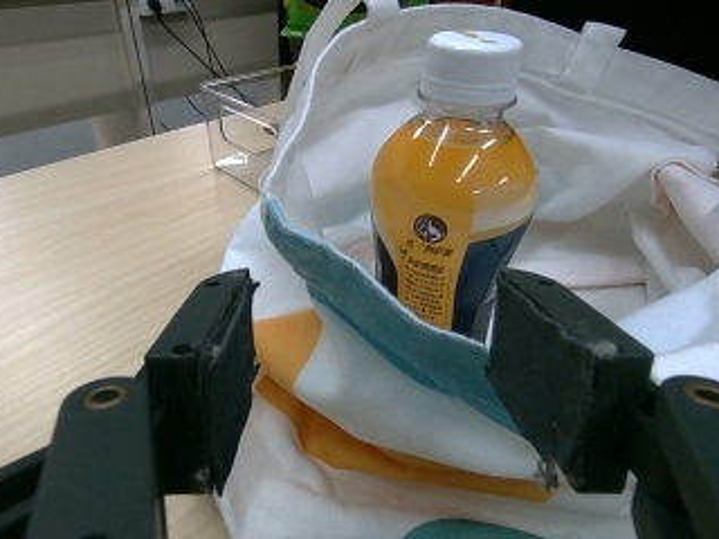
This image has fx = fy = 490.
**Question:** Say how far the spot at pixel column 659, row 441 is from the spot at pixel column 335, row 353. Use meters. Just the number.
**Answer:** 0.110

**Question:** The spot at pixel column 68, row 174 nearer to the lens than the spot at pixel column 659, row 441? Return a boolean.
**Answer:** False

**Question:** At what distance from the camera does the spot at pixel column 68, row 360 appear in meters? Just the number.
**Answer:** 0.256

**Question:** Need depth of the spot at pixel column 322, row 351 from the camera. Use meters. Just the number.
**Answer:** 0.168

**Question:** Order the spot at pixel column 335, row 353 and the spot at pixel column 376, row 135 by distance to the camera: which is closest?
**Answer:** spot at pixel column 335, row 353

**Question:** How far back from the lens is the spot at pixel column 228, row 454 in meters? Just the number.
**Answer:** 0.079

